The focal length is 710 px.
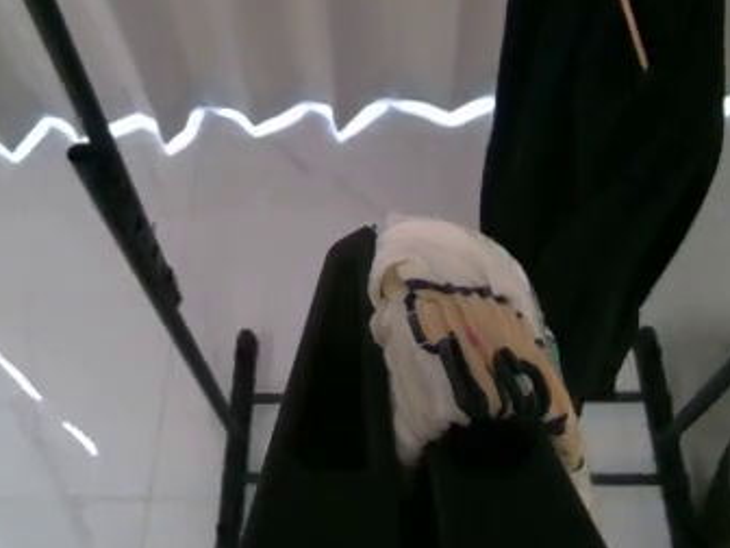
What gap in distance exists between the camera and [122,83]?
52.53 inches

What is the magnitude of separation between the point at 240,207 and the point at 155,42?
35.0 cm

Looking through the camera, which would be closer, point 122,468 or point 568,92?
point 568,92

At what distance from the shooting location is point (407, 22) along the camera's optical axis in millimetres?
1340

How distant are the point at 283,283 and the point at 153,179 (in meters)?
0.370

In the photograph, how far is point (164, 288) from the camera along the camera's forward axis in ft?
2.551

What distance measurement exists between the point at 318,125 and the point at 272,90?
125mm

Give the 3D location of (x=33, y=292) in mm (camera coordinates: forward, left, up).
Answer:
(1306, 630, -35)

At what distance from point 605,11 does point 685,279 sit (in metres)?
1.044

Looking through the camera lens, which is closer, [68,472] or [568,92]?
[568,92]

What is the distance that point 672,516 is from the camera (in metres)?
1.125

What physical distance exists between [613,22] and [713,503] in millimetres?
862

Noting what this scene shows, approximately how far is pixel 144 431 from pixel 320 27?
792 mm

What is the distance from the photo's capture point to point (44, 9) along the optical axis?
47.2 cm

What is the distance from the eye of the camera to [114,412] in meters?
1.202

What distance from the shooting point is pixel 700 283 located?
1.376 m

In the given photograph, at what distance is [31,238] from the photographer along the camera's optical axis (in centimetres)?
135.7

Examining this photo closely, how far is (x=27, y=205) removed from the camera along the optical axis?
1385 mm

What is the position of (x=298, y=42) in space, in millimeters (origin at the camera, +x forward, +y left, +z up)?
(1333, 126, 442)

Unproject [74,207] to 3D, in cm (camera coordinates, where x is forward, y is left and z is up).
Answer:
(138.7, 58.4, 13.4)
